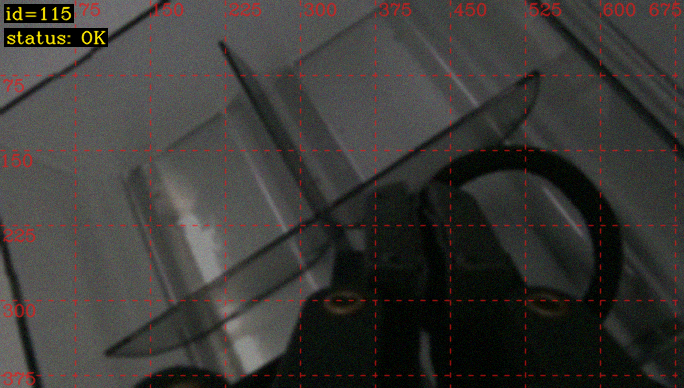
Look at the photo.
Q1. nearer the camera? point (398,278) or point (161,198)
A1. I'd say point (398,278).

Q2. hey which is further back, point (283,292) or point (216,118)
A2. point (216,118)

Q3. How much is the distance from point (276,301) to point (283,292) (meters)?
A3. Around 0.003 m.

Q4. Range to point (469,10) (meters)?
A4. It's about 0.142 m away.

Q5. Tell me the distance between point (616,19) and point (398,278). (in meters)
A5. 0.107 m

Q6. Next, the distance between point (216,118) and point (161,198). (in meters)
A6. I'd say 0.030 m.

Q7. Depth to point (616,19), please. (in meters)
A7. Point (616,19) sits about 0.131 m away.

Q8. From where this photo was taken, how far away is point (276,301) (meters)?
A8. Approximately 0.135 m.

